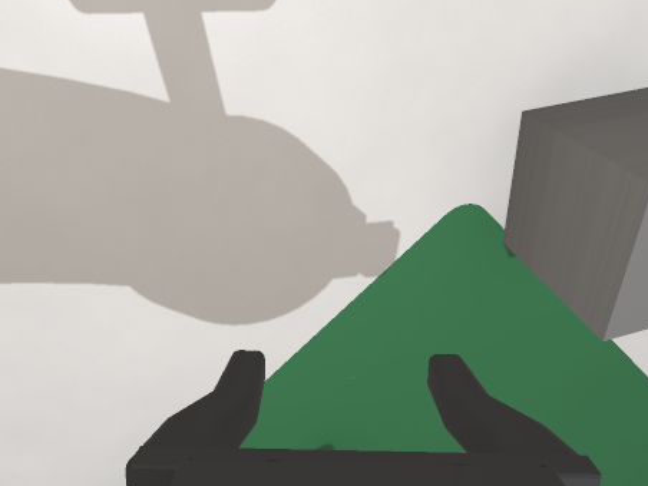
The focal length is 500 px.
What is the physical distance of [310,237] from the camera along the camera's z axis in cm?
18.9

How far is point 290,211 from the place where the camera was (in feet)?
0.592

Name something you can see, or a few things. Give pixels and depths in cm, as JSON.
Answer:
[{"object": "cube", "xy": [641, 207], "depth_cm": 14.1}]

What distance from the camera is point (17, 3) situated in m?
0.123

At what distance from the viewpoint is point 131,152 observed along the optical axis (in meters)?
0.153

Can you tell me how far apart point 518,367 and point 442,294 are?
82mm

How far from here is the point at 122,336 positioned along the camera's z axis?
0.192m

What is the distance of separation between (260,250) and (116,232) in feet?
0.166

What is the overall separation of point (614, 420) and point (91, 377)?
317mm

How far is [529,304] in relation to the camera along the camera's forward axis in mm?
246

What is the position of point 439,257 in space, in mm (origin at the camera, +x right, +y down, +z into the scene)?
(49, 6, 212)

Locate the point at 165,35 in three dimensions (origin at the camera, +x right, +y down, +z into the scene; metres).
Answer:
(-0.045, -0.059, 0.137)

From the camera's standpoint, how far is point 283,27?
0.472 ft

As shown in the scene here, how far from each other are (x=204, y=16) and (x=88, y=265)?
0.093 m

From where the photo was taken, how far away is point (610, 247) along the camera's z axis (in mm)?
156
